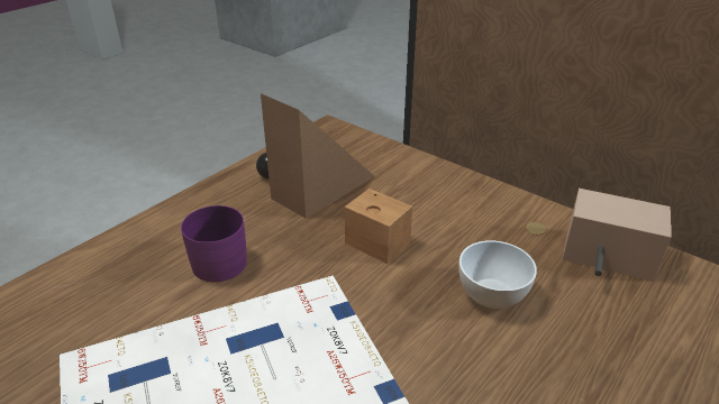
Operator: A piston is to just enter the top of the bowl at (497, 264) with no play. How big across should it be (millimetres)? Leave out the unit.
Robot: 79
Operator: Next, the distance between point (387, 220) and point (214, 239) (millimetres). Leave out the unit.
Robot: 217
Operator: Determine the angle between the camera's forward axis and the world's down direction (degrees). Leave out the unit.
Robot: 55
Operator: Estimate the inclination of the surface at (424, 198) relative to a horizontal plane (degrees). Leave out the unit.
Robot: 0
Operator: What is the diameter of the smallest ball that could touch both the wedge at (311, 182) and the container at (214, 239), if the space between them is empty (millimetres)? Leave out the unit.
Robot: 98
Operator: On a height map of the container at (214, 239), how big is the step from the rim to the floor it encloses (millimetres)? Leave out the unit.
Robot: 59
